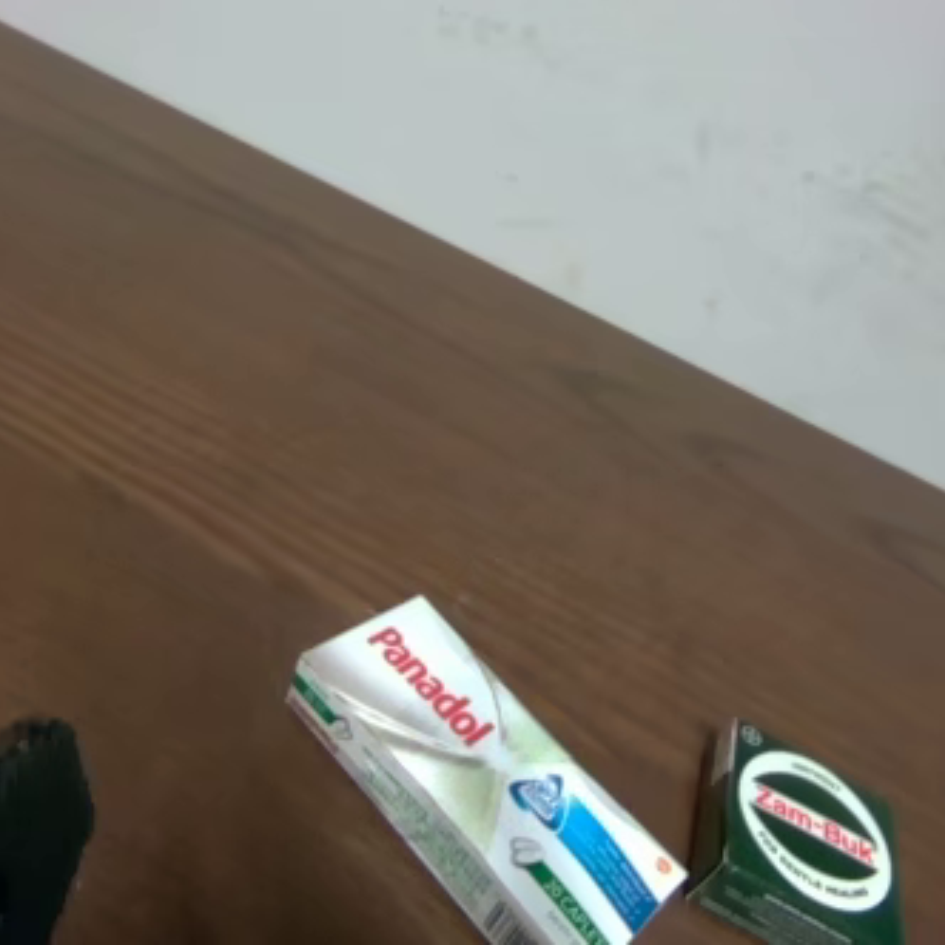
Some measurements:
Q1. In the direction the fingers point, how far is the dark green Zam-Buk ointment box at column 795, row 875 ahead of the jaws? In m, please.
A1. Ignoring sideways offset, the dark green Zam-Buk ointment box at column 795, row 875 is ahead of the fingertips along the gripper's pointing direction by 0.122 m.

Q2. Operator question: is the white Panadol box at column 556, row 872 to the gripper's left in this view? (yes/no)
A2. No.

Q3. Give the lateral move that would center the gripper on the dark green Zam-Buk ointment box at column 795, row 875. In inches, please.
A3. Compared with the fingertips, the dark green Zam-Buk ointment box at column 795, row 875 sits off to the side by 3.6 in right.

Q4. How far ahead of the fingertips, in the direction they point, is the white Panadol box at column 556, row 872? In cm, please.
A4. The gripper's remaining advance to be level with the white Panadol box at column 556, row 872 is 9.8 cm.

